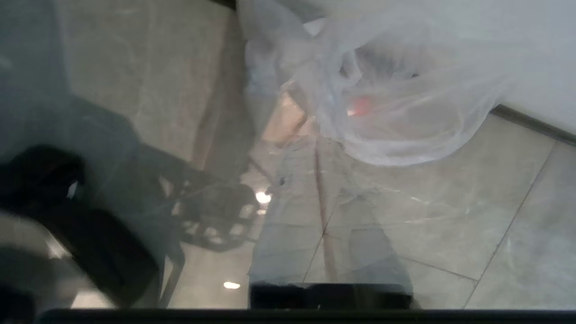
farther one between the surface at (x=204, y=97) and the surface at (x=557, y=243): The surface at (x=557, y=243)
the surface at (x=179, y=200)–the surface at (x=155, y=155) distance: 11.0 cm
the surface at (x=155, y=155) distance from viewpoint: 58.6 cm
